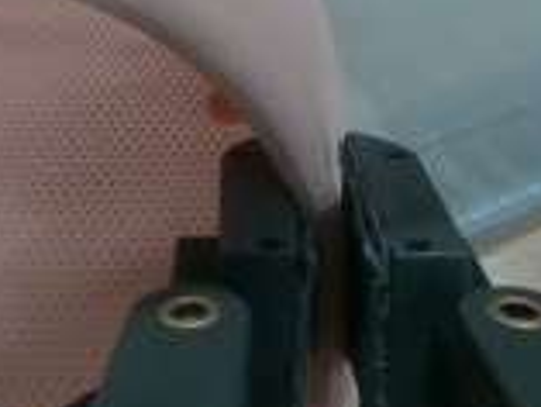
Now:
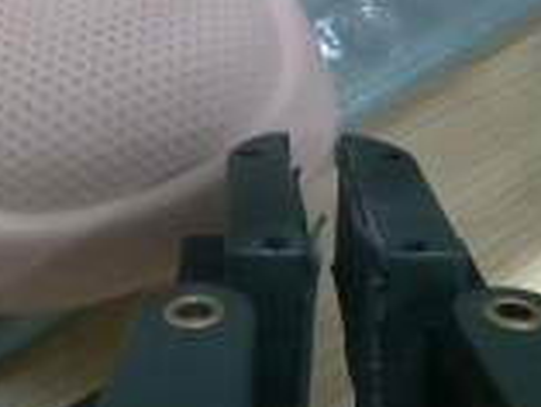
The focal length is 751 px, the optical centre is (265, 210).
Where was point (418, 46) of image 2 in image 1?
hidden
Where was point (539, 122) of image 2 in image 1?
hidden
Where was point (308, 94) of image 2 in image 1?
hidden
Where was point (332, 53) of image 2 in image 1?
hidden
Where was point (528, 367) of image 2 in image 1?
on the gripper
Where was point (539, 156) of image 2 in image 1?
hidden
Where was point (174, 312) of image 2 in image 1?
on the gripper
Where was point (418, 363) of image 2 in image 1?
on the gripper
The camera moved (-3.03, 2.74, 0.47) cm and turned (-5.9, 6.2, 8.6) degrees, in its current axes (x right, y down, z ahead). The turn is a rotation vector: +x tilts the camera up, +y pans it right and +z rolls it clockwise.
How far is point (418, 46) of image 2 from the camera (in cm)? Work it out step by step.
Same point in image 1: hidden, so can't triangulate
Depth ≈ 16.6 cm
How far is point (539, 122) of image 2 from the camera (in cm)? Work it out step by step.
Same point in image 1: hidden, so can't triangulate
Depth ≈ 16.6 cm
